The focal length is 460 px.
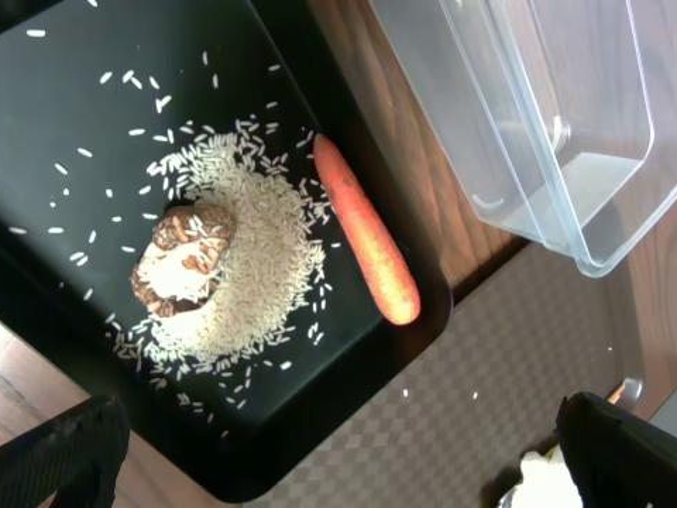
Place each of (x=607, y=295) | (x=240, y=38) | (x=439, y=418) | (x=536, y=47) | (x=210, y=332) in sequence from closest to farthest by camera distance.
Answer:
(x=240, y=38) → (x=210, y=332) → (x=536, y=47) → (x=439, y=418) → (x=607, y=295)

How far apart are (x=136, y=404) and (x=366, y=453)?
184 mm

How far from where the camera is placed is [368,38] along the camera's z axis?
271mm

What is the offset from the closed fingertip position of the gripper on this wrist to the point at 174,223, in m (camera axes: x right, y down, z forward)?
(-0.082, -0.049, 0.132)

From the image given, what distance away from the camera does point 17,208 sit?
21.4 centimetres

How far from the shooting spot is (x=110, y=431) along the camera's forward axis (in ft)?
0.291

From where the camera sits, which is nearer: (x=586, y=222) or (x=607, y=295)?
(x=586, y=222)

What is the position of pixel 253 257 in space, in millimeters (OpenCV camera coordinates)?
(-49, 2, 266)

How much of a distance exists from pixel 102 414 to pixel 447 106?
25.0 cm

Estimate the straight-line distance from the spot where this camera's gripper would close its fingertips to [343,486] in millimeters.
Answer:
301

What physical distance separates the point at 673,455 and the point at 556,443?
495 mm

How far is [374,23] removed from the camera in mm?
270

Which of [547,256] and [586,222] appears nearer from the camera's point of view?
[586,222]

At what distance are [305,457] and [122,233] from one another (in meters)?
0.172

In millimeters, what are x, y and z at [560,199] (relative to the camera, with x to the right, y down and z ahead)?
(117, -29, 239)

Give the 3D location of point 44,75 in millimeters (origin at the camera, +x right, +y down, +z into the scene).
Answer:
(-132, -80, 205)

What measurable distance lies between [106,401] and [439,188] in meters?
0.274

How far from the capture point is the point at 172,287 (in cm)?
23.8

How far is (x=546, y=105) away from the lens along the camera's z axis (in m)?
0.347

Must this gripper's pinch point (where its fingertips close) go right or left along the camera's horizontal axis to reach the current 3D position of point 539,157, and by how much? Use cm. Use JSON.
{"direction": "right", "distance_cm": 10.0}

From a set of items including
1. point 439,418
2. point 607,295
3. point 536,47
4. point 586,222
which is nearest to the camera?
point 586,222

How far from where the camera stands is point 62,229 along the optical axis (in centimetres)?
22.5

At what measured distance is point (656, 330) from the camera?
0.531 meters

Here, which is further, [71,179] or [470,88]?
[470,88]

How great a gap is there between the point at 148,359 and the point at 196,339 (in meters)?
0.028

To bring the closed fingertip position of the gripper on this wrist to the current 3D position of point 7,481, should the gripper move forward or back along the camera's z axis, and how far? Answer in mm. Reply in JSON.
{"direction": "back", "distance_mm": 32}

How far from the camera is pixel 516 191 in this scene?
0.901 ft
